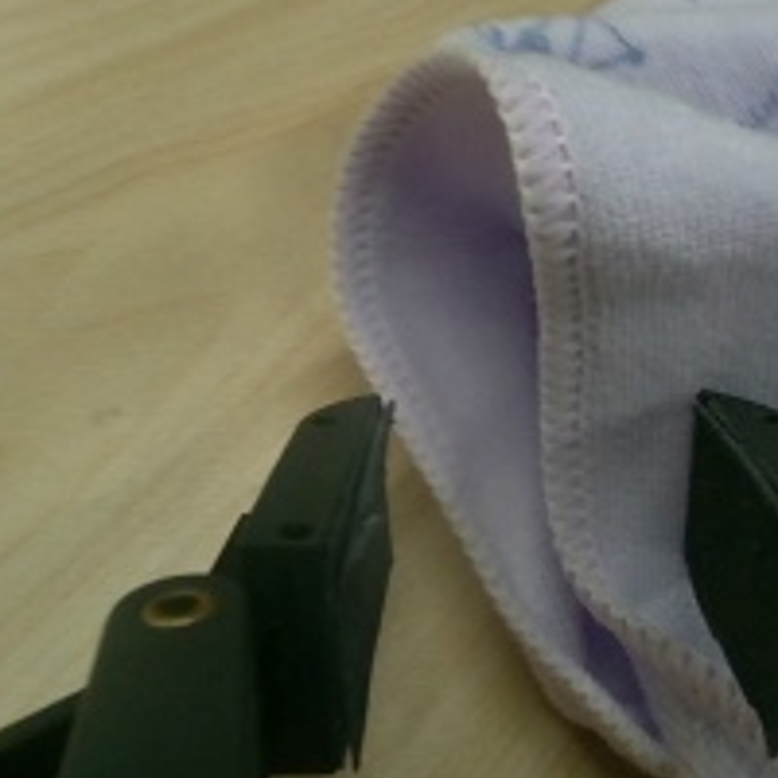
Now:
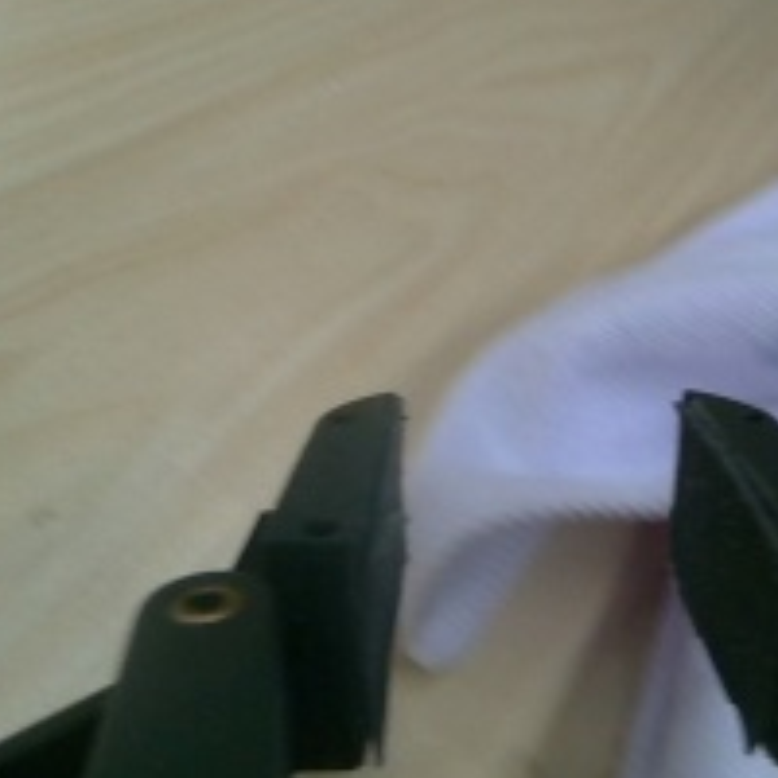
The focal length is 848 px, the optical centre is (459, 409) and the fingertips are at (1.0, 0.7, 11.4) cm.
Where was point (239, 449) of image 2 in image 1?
[311, 349]
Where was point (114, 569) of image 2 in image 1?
[183, 471]
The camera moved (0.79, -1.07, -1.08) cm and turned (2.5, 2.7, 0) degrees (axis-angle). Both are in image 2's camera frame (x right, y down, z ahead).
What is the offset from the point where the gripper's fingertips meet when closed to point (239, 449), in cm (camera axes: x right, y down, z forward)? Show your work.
Match in image 1: (311, 349)
Lens distortion: small
With the camera's turn undone = (311, 349) rotated by (-2.5, -2.7, 0) degrees = (270, 386)
Shift in y = 386 - 449 = -63 px
Pixels from centre = 386 - 409 = -23 px
Depth = (focal length × move down - pixels from centre × move ahead) / shift = (848 × (-1.07) - (-23) × (-1.08)) / (-63) = (-907.36 - 24.84) / (-63) = -932.2 / (-63) = 14.8 cm
Right of the camera = (x - centre x) × depth / focal length = (239 - 459) × 14.8 / 848 = -3.8 cm
Down from the camera = (y - centre y) × depth / focal length = (449 - 409) × 14.8 / 848 = 0.7 cm
Offset = (right, down, depth) - fingertips = (-3.8, 0.7, 14.8) - (1.0, 0.7, 11.4) = (-4.8, 0.0, 3.4) cm
Between the fingers? no
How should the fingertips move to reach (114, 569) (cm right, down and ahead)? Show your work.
Match in image 1: (183, 471)
Lens distortion: small
With the camera's turn undone = (183, 471) rotated by (-2.5, -2.7, 0) degrees = (137, 510)
Shift in y = 510 - 569 = -59 px
Pixels from centre = 510 - 409 = 101 px
Depth = (focal length × move down - pixels from centre × move ahead) / shift = (848 × (-1.07) - 101 × (-1.08)) / (-59) = (-907.36 - (-109.08)) / (-59) = -798.28 / (-59) = 13.5 cm
Right of the camera = (x - centre x) × depth / focal length = (114 - 459) × 13.5 / 848 = -5.5 cm
Down from the camera = (y - centre y) × depth / focal length = (569 - 409) × 13.5 / 848 = 2.5 cm
Offset = (right, down, depth) - fingertips = (-5.5, 2.5, 13.5) - (1.0, 0.7, 11.4) = (-6.5, 1.8, 2.1) cm
Between the fingers? no
